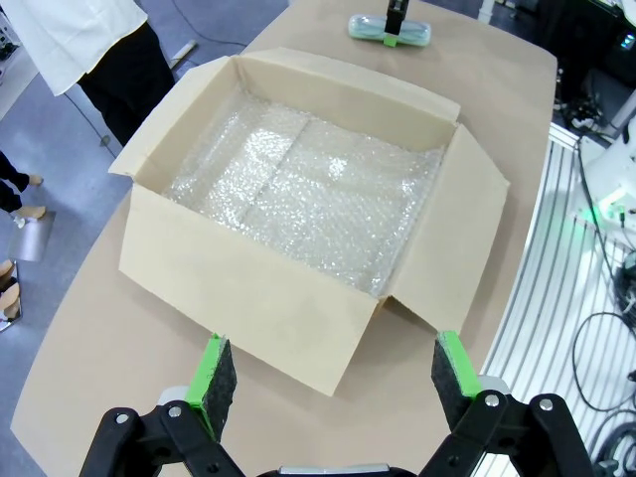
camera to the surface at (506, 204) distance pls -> 19.3 in
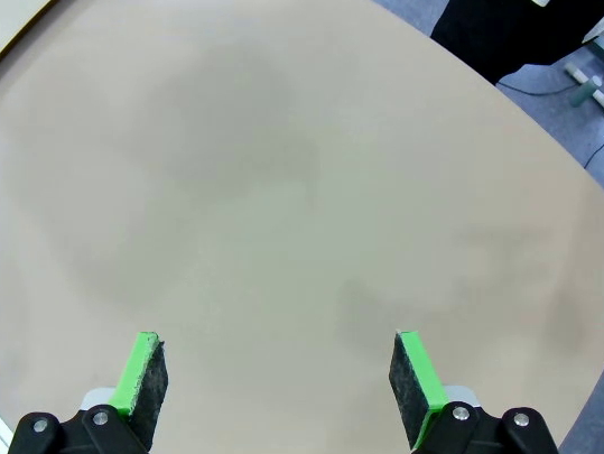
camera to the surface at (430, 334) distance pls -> 12.9 in
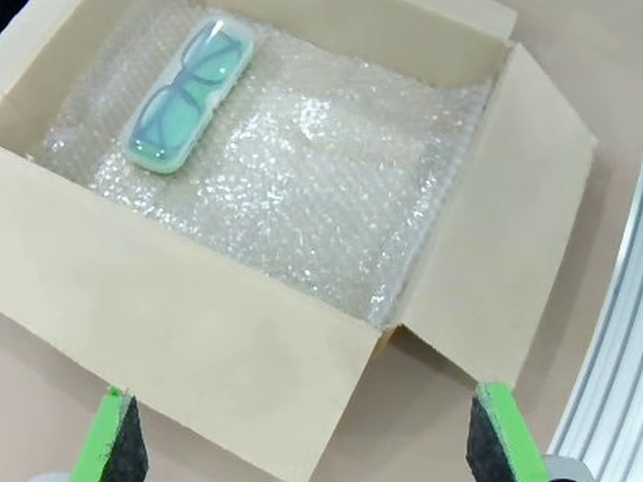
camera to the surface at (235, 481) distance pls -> 16.4 in
